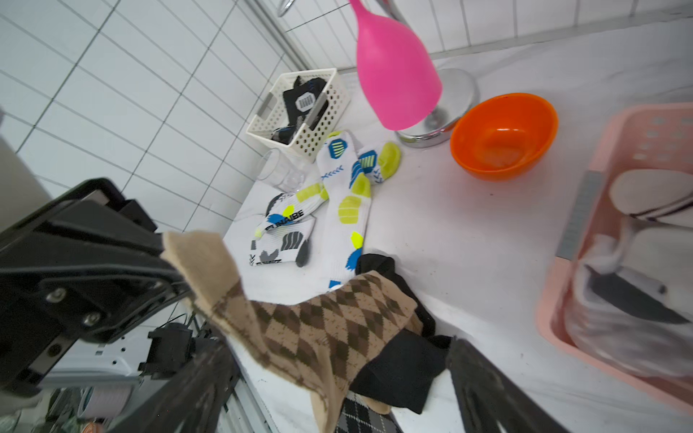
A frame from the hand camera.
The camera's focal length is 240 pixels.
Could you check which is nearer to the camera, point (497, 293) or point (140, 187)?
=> point (497, 293)
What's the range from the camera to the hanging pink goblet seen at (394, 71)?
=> 25.4 centimetres
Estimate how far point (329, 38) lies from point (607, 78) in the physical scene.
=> 58.7 centimetres
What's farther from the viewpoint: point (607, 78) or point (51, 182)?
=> point (51, 182)
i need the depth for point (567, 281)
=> 21.7 centimetres
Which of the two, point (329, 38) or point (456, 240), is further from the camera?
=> point (329, 38)
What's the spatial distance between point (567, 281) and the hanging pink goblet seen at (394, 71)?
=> 24.8 centimetres
